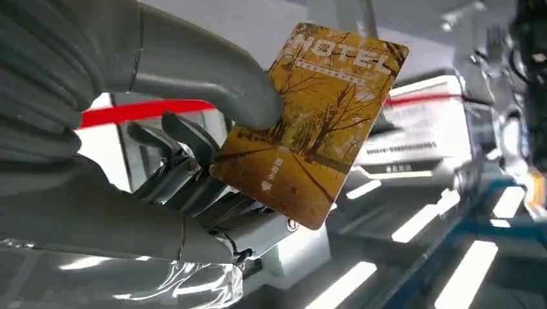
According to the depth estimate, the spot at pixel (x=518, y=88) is 1.45 m from the camera.
